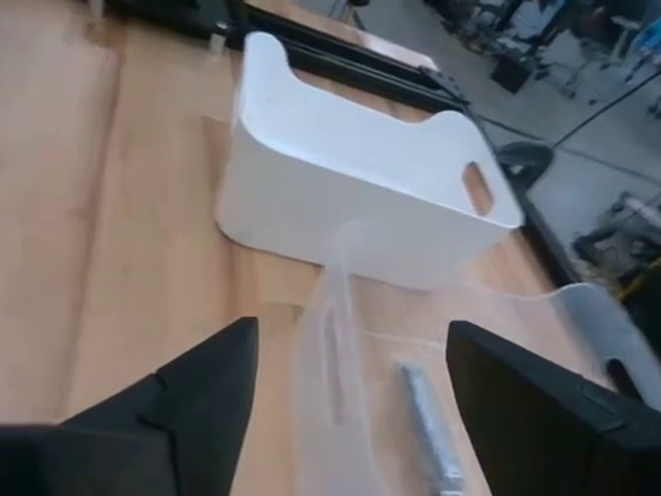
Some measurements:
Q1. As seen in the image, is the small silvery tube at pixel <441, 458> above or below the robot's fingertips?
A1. Below.

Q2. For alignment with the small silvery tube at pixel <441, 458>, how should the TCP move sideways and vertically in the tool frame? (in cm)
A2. Right by 5.3 centimetres, then down by 12.8 centimetres.

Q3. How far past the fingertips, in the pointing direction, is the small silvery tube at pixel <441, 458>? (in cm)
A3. Roughly 9.2 centimetres.

